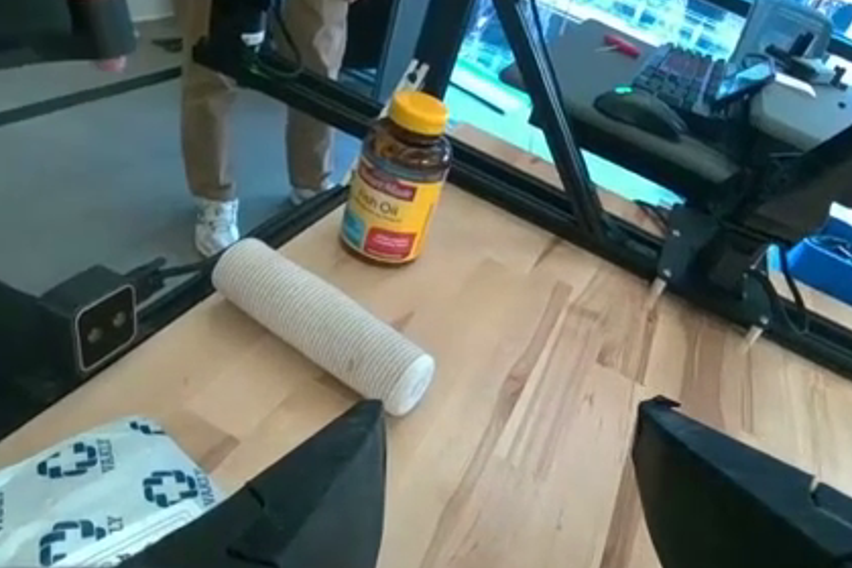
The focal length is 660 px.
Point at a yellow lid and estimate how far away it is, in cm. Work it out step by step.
Location: (419, 115)
Endpoints: (390, 105), (447, 119)
Size in pixels = √((447 - 390)² + (119 - 105)²) = 59 px
True size ≈ 4.5 cm
Distance = focal length × true size / size in pixels = 660 × 4.5 / 59 = 50.3 cm
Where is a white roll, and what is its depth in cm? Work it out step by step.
Location: (285, 298)
Endpoints: (224, 253), (423, 394)
Size in pixels = √((423 - 224)² + (394 - 253)²) = 244 px
True size ≈ 16.7 cm
Distance = focal length × true size / size in pixels = 660 × 16.7 / 244 = 45.2 cm
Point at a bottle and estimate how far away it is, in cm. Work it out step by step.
Location: (397, 180)
Endpoints: (372, 262), (425, 95)
Size in pixels = √((425 - 372)² + (262 - 95)²) = 175 px
True size ≈ 14.1 cm
Distance = focal length × true size / size in pixels = 660 × 14.1 / 175 = 53.2 cm
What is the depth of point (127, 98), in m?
2.34
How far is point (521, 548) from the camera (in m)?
0.39
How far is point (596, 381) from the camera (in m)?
0.53
